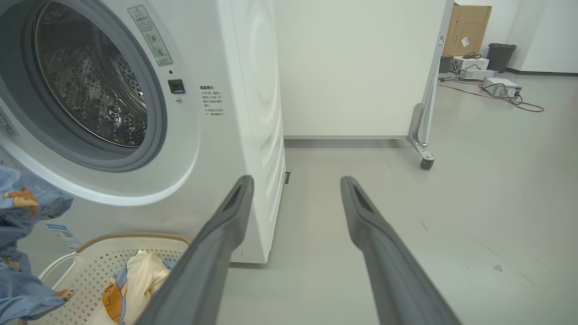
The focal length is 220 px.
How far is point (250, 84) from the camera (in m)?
0.404
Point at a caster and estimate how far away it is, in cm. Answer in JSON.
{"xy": [426, 165], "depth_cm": 88.6}
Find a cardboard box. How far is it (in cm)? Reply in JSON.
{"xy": [470, 16], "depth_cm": 217.9}
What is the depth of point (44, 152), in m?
0.430
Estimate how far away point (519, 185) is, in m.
0.774
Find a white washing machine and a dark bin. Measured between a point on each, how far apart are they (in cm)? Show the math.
White washing machine: at (155, 157), depth ≈ 41.7 cm
Dark bin: at (500, 51), depth ≈ 224.1 cm
Gap in the image plane ≈ 276.9 cm
Depth gap = 224.1 - 41.7 = 182.4 cm
Straight-line distance = √(gap in the image plane² + depth gap²) = √(276.9² + 182.4²) = 331.6 cm
